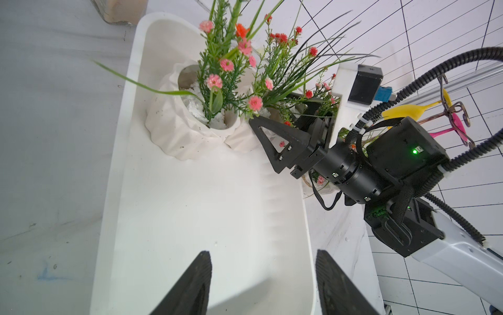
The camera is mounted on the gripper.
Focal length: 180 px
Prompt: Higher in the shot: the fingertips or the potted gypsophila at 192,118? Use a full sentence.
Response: The potted gypsophila at 192,118 is higher in the shot.

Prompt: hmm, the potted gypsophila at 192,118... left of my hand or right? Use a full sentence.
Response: To grasp the potted gypsophila at 192,118, the jaws have to slide left.

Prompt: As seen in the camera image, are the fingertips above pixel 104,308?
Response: Yes.

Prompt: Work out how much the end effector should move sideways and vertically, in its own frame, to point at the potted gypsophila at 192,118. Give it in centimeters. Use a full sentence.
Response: Aligning the claw with the potted gypsophila at 192,118 in the gripper's frame takes 6.4 cm to the left and 4.3 cm up.

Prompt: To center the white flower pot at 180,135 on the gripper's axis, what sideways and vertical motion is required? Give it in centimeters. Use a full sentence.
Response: Aligning the claw with the white flower pot at 180,135 in the end effector's frame takes 8.1 cm to the left and 2.6 cm up.

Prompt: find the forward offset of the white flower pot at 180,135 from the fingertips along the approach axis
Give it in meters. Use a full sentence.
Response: The gripper's remaining advance to be level with the white flower pot at 180,135 is 0.110 m.

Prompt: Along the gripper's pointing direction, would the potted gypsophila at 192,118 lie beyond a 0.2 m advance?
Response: No.

